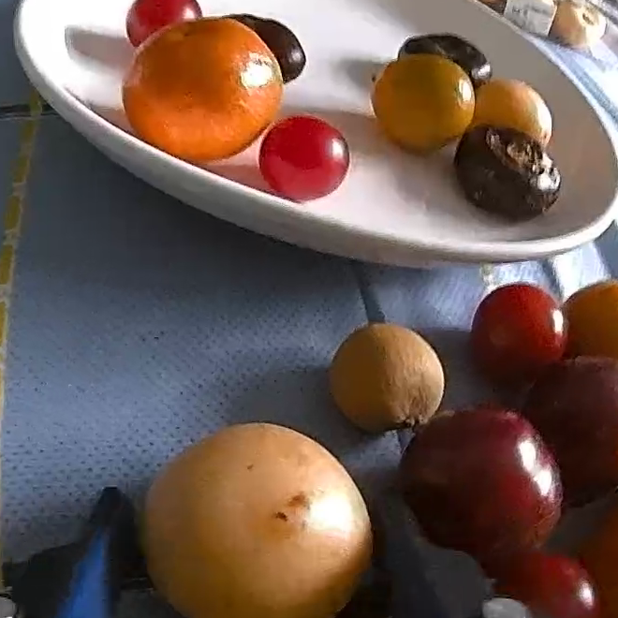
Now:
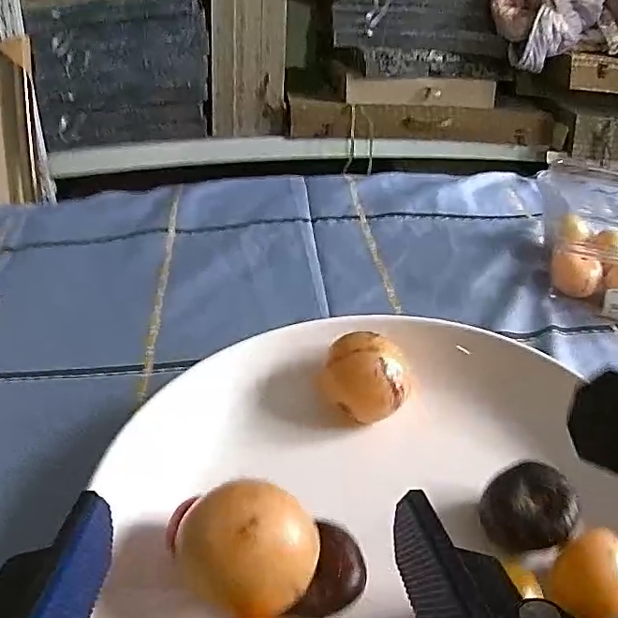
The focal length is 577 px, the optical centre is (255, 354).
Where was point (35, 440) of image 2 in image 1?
out of view
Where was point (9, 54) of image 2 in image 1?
out of view
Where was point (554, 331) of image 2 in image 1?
hidden
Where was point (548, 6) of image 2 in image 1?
out of view
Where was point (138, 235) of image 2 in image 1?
out of view
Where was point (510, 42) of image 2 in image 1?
out of view
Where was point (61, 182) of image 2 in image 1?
out of view
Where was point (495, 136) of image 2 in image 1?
out of view
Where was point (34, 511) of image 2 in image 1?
out of view
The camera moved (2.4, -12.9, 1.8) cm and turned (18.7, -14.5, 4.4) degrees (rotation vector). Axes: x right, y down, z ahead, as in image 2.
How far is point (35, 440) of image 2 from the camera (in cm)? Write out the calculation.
Match in image 1: out of view, so can't triangulate
Estimated depth ≈ 28.9 cm
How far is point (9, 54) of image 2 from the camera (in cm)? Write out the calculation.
Match in image 1: out of view, so can't triangulate
Estimated depth ≈ 98.9 cm
